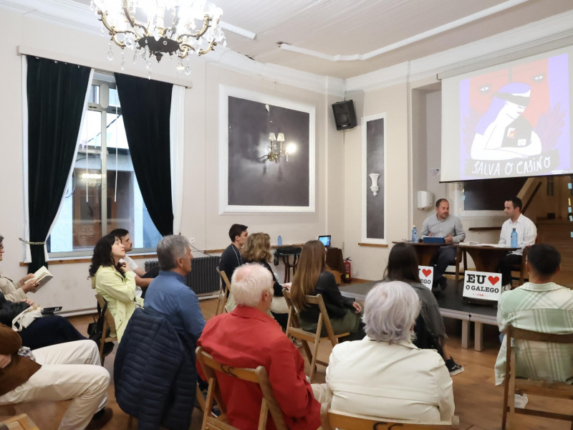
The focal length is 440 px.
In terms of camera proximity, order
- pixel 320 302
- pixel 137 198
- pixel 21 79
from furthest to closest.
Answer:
pixel 137 198, pixel 21 79, pixel 320 302

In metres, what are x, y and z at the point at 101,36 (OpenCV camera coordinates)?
(-2.32, -2.24, 5.53)

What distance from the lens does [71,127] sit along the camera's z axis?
532cm

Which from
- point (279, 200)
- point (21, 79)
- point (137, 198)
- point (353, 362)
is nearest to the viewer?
point (353, 362)

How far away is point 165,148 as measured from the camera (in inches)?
240

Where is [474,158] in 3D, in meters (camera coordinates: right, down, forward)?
(2.83, -0.85, 6.54)

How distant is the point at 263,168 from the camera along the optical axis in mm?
7196

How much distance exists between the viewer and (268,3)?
5.36 m

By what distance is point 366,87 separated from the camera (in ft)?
26.1

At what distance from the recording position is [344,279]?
7922 millimetres

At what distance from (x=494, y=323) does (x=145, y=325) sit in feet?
9.43

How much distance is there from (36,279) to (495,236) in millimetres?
7399

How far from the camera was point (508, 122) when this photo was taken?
6.18 m

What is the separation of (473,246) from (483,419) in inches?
109

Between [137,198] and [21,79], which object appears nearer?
[21,79]

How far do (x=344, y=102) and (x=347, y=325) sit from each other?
5.41 m

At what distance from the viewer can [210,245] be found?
21.6 ft

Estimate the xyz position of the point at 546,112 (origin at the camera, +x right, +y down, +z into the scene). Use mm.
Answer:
(3475, -1362, 5776)

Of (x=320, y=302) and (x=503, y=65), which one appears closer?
(x=320, y=302)

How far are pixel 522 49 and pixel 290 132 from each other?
3.68 m

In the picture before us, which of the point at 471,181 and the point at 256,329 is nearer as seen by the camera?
the point at 256,329

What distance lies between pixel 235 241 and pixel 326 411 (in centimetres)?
317

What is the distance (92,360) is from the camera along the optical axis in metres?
2.72
